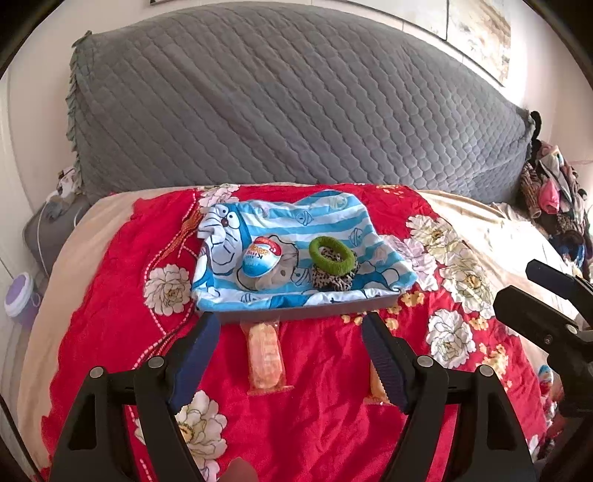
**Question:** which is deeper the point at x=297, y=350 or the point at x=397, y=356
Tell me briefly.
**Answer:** That would be the point at x=297, y=350.

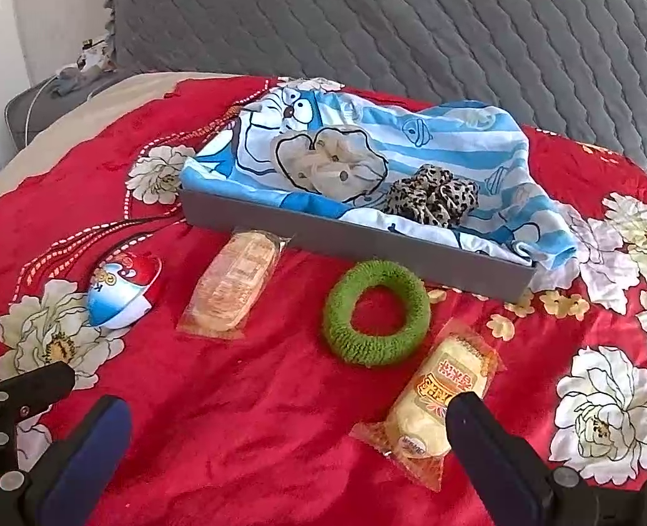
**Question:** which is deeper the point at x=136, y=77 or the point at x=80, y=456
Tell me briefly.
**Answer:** That would be the point at x=136, y=77.

